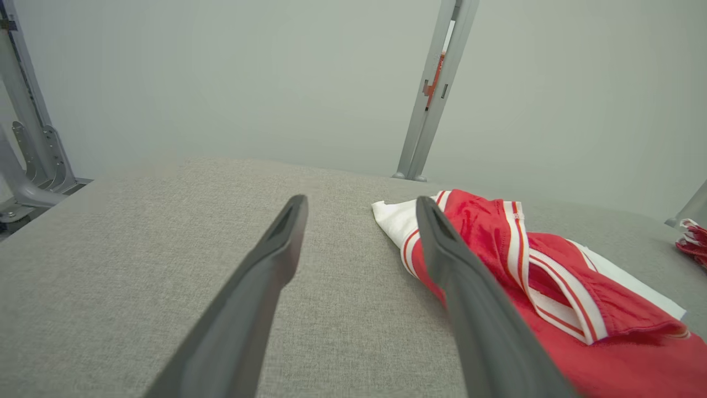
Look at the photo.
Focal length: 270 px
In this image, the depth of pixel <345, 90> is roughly 66.9 cm.
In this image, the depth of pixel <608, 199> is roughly 84.6 cm.
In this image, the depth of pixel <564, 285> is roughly 22.0 cm.
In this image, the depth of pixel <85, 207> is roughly 29.3 cm.
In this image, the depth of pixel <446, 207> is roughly 28.0 cm.
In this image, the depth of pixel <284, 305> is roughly 22.1 cm.
